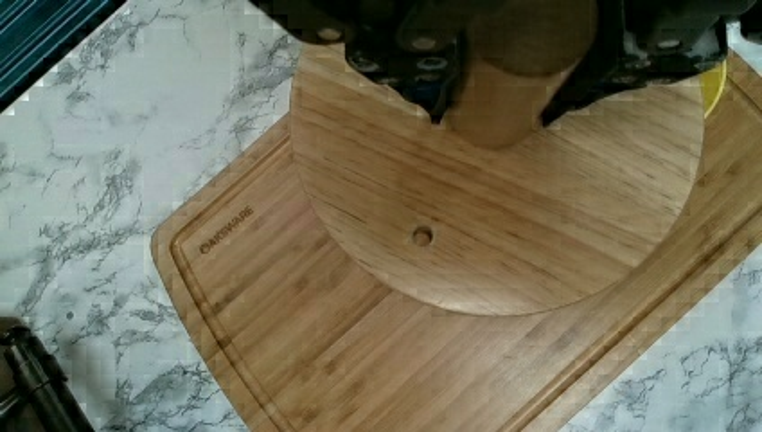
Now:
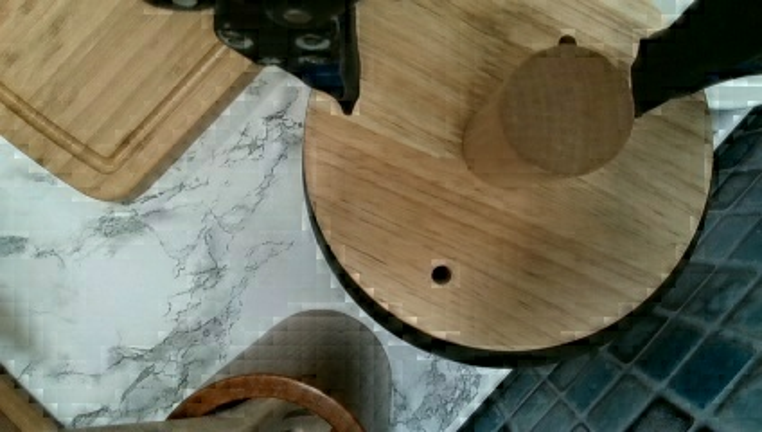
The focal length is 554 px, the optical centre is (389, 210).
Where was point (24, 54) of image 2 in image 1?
[322, 411]
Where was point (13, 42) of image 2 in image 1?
[314, 398]
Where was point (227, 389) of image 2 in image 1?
out of view
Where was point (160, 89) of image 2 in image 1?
out of view
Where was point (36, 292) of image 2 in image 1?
out of view
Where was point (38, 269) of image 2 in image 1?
out of view
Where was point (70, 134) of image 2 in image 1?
out of view
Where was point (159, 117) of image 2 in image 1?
out of view
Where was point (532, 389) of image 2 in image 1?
out of view
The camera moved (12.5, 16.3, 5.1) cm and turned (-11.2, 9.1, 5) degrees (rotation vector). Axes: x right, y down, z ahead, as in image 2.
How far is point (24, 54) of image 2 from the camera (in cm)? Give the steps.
Match in image 1: (322, 411)
Lens distortion: small
Corrected for the turn = (322, 411) rotated by (11.2, -9.1, -5) degrees = (249, 308)
Shift in y = 308 − 54 = 254 px
Pixels from centre = 308 − 210 = 98 px
Depth = (focal length × move down − pixels from centre × move ahead) / shift = (554 × 16.3 − 98 × 5.1) / 254 = (9030.2 − 499.8) / 254 = 8530.4 / 254 = 33.6 cm
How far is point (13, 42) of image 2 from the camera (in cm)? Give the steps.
Match in image 1: (314, 398)
Lens distortion: small
Corrected for the turn = (314, 398) rotated by (11.2, -9.1, -5) degrees = (239, 297)
Shift in y = 297 − 42 = 255 px
Pixels from centre = 297 − 210 = 87 px
Depth = (focal length × move down − pixels from centre × move ahead) / shift = (554 × 16.3 − 87 × 5.1) / 255 = (9030.2 − 443.7) / 255 = 8586.5 / 255 = 33.7 cm
